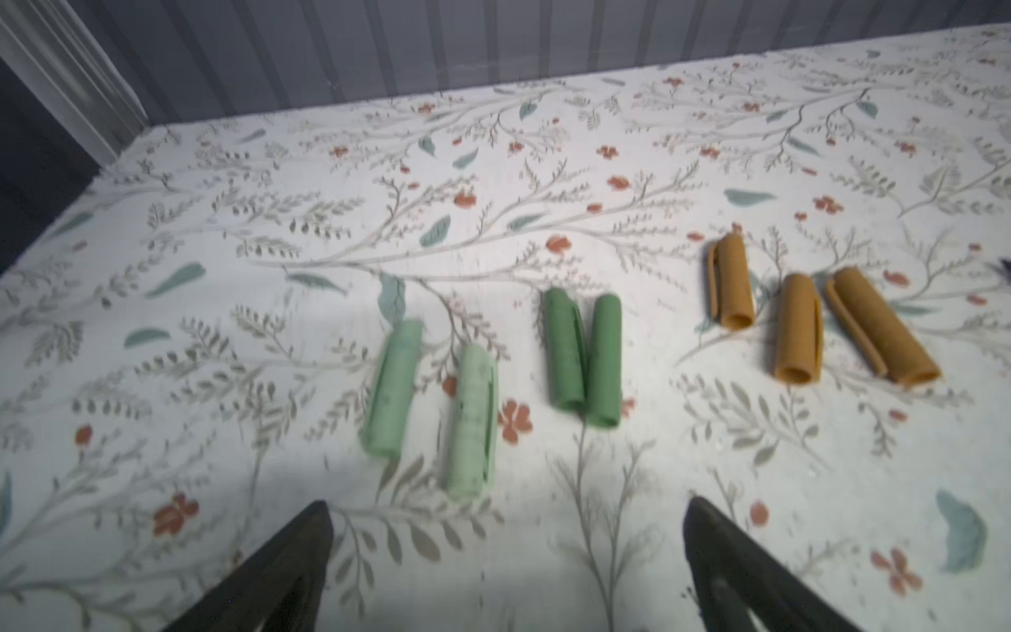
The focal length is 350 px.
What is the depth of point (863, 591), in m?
0.107
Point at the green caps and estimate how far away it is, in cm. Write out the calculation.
Location: (604, 356)
Endpoints: (603, 426), (605, 294)
Apparent size = sqrt((605 - 603)^2 + (426 - 294)^2) = 132 px
Physical size: about 5.7 cm
Distance from the camera = focal length * physical size / apparent size = 350 * 5.7 / 132 = 15.1 cm
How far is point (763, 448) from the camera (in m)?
0.133
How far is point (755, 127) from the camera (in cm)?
28.0
